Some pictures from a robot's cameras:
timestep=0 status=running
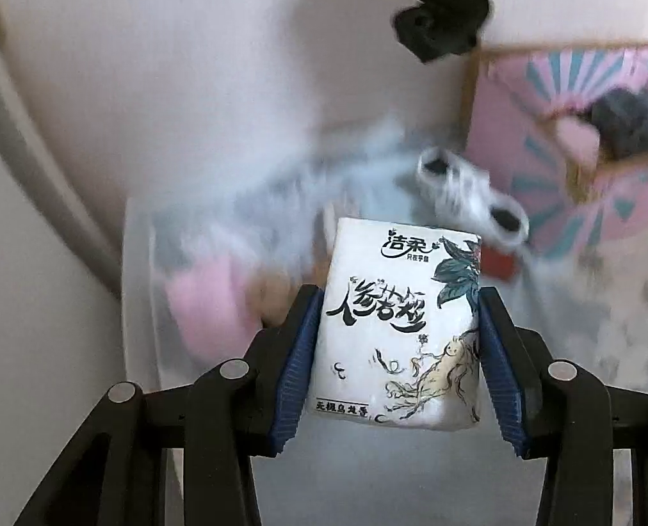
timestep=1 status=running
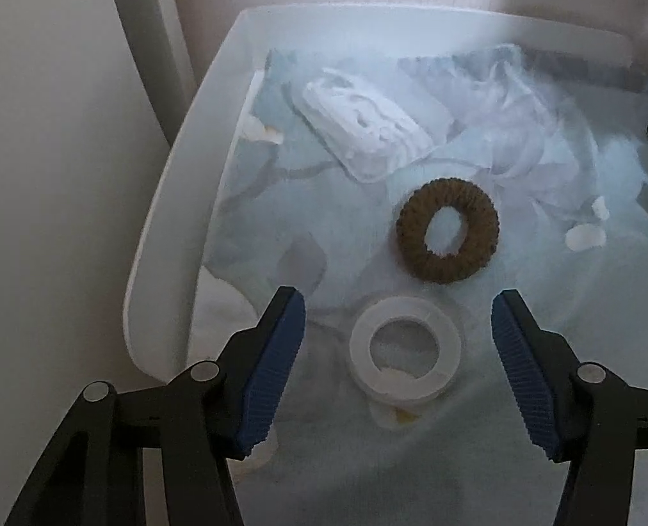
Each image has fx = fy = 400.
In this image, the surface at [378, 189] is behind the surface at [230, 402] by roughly 120 mm.
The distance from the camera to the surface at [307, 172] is 208 mm.
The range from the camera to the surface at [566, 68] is 216 mm.
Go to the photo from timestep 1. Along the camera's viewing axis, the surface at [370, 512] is 144 mm out.
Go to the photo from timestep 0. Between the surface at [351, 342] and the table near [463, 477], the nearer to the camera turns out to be the surface at [351, 342].
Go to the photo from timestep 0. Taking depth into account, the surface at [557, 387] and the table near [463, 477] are 217 mm apart.
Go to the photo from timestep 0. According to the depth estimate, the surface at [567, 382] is 70 mm from the camera.
